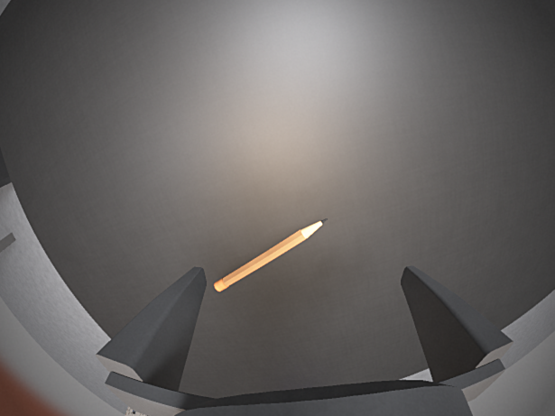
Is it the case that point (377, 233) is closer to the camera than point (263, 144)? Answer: No
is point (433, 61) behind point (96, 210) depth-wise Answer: No
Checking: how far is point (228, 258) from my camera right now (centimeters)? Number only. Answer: 22.6
